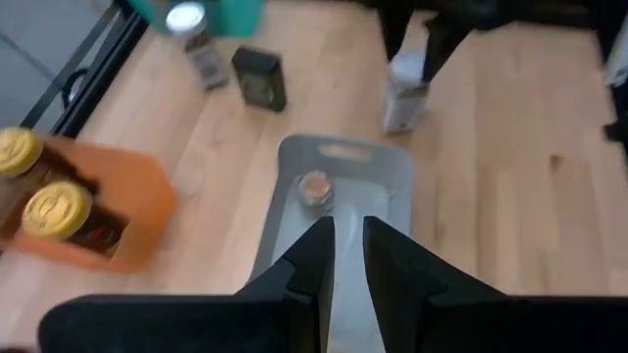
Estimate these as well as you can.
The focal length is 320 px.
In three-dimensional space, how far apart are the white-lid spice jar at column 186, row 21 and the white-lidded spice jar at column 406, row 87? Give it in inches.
approx. 10.6in
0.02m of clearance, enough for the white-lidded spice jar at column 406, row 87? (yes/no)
no
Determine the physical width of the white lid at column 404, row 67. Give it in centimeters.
approx. 3.3cm
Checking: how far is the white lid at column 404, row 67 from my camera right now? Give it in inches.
approx. 13.0in
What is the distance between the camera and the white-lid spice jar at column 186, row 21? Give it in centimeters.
approx. 37.7cm
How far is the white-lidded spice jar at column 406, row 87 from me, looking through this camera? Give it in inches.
approx. 13.5in
